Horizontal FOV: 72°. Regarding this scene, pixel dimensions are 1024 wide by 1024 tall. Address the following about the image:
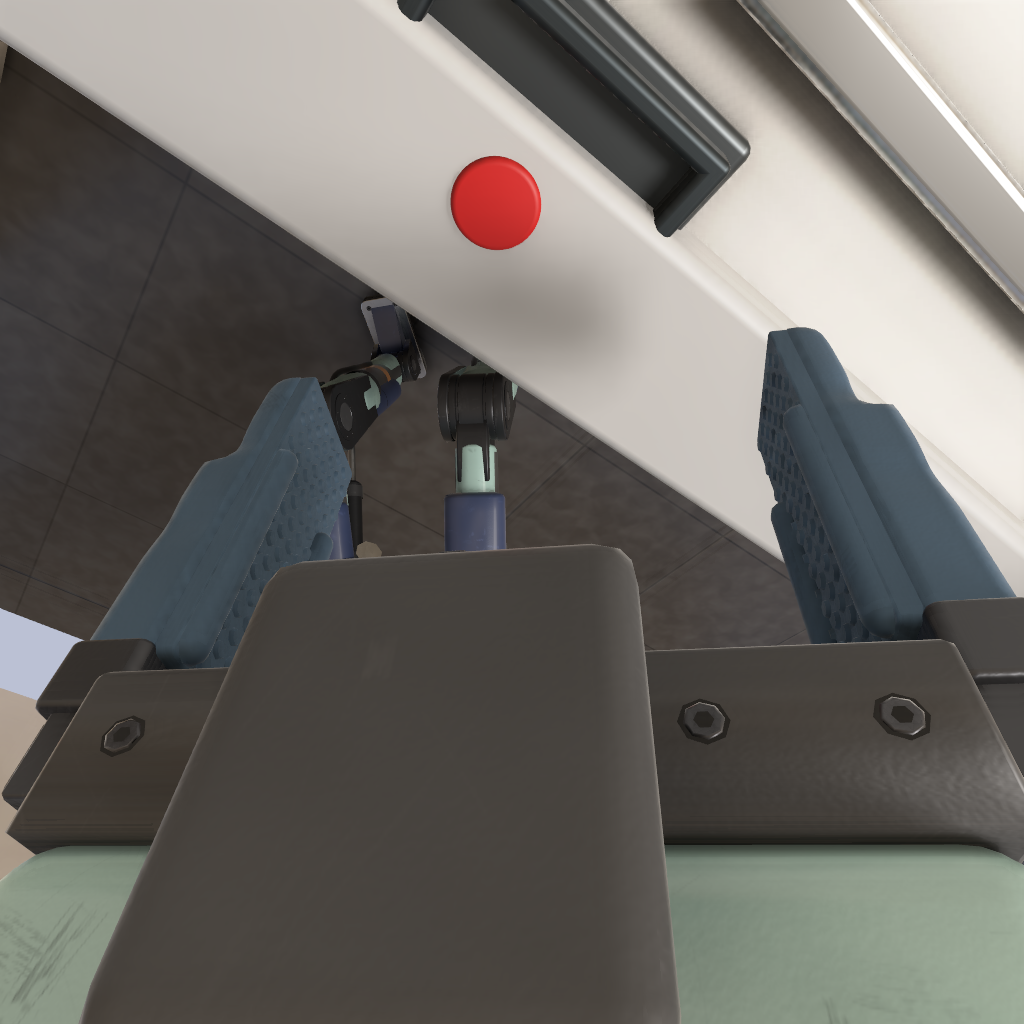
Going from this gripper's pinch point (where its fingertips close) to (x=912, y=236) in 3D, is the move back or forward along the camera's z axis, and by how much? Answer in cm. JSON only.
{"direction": "forward", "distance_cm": 3.3}

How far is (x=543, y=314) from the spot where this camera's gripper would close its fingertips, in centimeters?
4.5

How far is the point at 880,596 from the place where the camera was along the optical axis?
0.09 m

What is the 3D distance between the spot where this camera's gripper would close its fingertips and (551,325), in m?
0.04

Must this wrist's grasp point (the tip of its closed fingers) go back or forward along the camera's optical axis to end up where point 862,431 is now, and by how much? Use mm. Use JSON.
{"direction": "back", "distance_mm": 46}

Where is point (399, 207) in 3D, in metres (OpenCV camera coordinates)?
(-0.028, -0.075, 0.172)

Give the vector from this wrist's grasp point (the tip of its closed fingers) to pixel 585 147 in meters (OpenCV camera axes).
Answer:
(0.012, -0.066, 0.015)

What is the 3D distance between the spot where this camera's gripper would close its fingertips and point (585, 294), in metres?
0.05

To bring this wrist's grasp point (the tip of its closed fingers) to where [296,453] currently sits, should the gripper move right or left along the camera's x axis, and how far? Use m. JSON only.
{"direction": "left", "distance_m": 0.050}

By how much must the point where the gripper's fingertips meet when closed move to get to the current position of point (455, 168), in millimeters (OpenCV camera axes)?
(-19, -58, 8)

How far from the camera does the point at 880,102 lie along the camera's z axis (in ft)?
0.51

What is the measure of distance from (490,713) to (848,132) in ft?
0.61

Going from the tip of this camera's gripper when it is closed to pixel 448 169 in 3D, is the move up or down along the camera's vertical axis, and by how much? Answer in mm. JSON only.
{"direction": "up", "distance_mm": 58}

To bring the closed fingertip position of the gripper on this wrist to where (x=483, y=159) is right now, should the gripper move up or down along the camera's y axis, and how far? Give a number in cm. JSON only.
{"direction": "up", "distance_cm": 5.8}

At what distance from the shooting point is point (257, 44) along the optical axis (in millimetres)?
150

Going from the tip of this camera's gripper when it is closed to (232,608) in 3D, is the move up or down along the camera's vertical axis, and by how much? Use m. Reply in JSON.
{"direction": "down", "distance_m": 0.039}

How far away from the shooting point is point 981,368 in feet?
0.71

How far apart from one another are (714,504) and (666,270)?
0.279 feet

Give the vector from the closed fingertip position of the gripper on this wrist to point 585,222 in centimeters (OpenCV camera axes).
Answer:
(1.2, -4.8, 1.5)

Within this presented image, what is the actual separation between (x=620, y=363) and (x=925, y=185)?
0.08m
